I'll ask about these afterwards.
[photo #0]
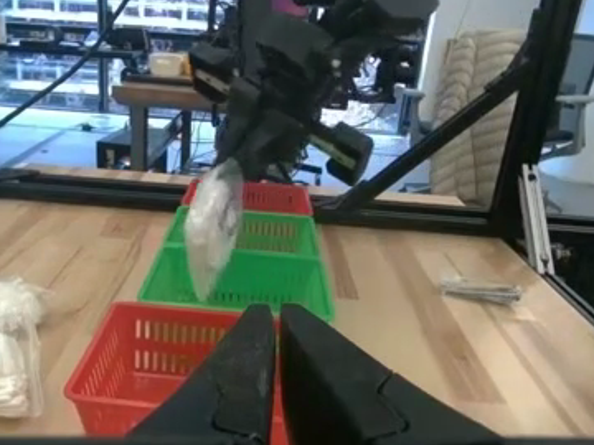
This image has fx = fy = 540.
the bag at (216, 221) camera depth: 390 millimeters.
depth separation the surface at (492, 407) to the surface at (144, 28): 3202 millimeters.
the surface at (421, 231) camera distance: 779 millimeters.
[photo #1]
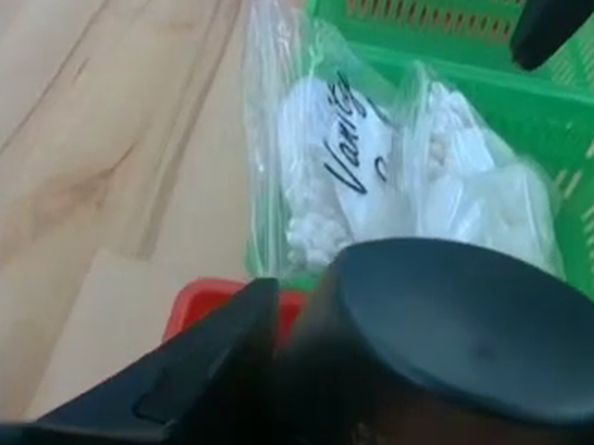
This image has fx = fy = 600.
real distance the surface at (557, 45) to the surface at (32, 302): 194 millimeters.
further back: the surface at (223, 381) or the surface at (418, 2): The surface at (418, 2).
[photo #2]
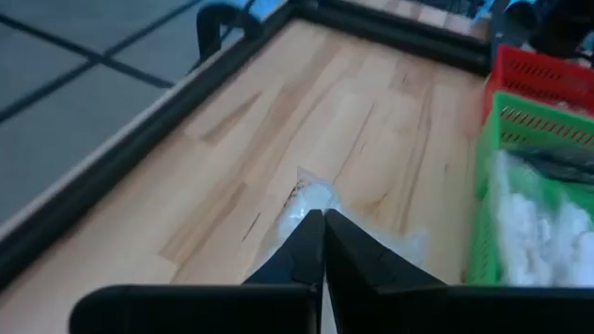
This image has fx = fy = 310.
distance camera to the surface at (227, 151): 304 millimeters.
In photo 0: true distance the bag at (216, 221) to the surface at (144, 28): 3641 millimeters.
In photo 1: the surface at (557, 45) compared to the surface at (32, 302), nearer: The surface at (557, 45).
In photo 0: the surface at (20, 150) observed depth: 3591 millimeters.
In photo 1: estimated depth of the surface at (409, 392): 62 millimeters.
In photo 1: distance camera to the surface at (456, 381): 62 millimeters.
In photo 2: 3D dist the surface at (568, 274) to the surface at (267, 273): 224 millimeters.
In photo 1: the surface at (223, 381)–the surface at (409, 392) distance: 22 millimeters.
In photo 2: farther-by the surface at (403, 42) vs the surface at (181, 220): 201 millimeters.
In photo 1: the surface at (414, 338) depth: 67 millimeters.
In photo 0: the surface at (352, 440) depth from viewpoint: 62 millimeters.
